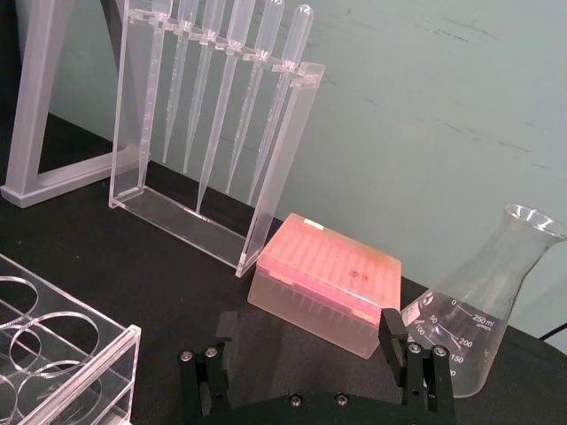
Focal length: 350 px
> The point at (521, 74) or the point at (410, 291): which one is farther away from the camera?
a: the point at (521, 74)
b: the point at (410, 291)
a
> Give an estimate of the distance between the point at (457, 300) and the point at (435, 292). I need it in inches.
0.9 inches
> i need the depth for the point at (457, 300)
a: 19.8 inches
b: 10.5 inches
b
